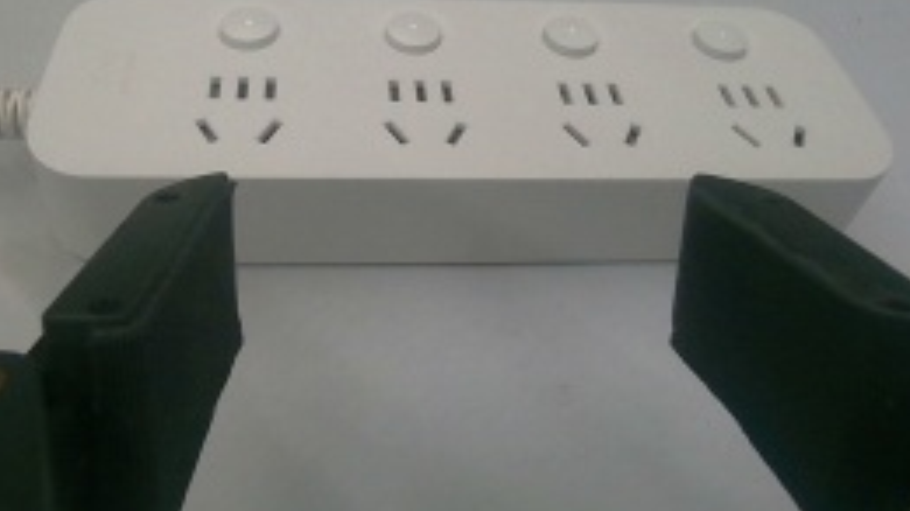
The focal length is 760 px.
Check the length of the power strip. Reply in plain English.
In the real world, the longest dimension of the power strip is about 19.9 cm.
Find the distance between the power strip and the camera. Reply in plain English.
The power strip appears at a camera distance of 17.2 cm.
